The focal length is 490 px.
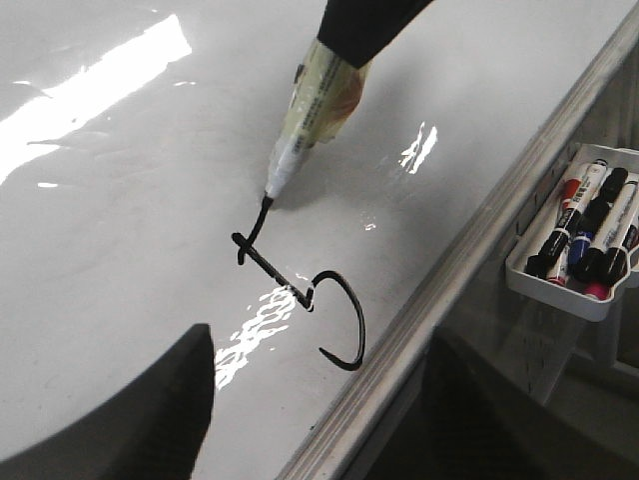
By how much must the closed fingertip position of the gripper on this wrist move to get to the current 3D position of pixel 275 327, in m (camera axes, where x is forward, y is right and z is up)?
(0.101, -0.019, -0.014)

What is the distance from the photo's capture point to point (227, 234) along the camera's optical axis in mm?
222

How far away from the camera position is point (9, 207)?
193 mm

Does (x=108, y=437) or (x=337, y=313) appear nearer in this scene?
(x=108, y=437)

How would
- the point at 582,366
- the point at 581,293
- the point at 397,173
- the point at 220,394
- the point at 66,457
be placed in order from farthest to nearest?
the point at 582,366 > the point at 581,293 > the point at 397,173 > the point at 220,394 > the point at 66,457

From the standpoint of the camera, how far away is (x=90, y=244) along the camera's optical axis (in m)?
0.200

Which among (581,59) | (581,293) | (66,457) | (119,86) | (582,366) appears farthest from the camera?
(582,366)

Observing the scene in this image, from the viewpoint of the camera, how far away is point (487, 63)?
0.321 metres

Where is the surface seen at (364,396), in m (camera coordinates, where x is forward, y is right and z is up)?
(0.220, 0.020, -0.078)

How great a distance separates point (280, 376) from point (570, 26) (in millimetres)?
328

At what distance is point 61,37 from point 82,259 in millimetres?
102

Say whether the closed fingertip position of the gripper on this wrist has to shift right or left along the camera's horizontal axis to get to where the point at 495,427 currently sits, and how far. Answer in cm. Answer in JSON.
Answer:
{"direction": "right", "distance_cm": 2.7}

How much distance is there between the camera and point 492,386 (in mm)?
86

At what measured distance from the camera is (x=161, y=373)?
87 millimetres

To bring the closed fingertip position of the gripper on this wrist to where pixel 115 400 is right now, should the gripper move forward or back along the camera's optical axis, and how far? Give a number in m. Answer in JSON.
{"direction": "back", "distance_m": 0.038}

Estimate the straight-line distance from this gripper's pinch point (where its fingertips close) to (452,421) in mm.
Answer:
34

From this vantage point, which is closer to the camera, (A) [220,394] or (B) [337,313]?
(A) [220,394]

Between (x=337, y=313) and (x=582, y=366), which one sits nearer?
(x=337, y=313)

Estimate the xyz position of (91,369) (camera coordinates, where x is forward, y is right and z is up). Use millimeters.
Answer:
(186, -86, -56)

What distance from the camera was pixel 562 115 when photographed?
1.090 feet

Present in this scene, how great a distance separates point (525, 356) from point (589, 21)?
35.2cm

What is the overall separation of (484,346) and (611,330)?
1.923 ft

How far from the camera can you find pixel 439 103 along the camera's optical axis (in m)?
0.295

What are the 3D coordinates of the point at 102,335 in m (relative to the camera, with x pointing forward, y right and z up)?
(0.191, -0.084, -0.044)

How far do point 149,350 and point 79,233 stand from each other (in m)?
0.055

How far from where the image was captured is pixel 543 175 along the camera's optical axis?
1.000 ft

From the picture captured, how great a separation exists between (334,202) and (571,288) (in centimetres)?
27.0
